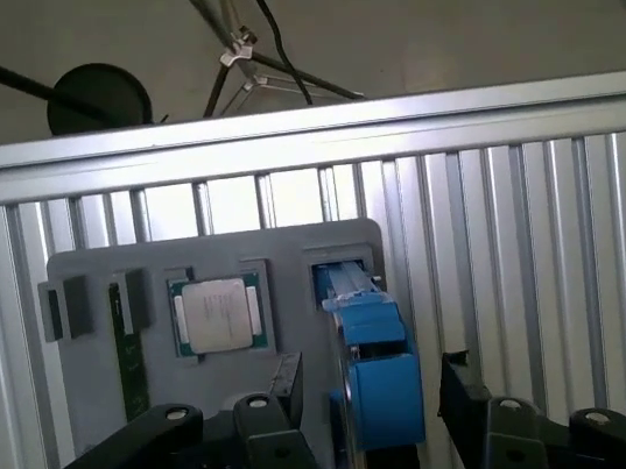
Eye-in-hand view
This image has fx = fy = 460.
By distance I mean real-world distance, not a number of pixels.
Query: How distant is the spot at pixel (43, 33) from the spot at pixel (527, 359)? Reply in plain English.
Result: A straight line from the spot at pixel (527, 359) to the spot at pixel (43, 33) would be 1273 mm long.
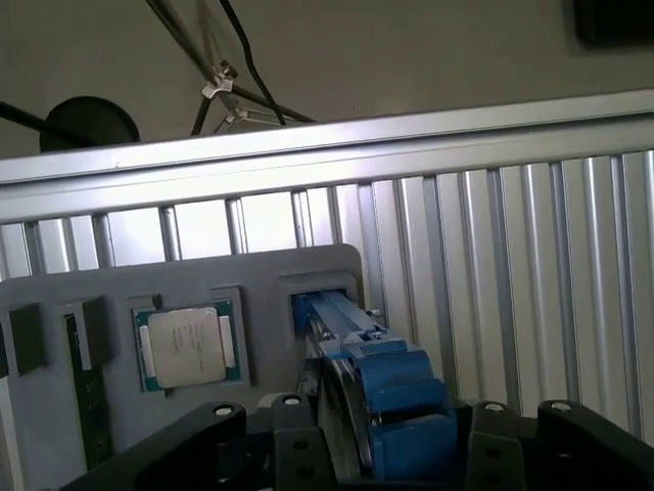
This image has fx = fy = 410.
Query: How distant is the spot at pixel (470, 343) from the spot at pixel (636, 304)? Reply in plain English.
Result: A straight line from the spot at pixel (636, 304) to the spot at pixel (470, 343) would be 114 mm long.
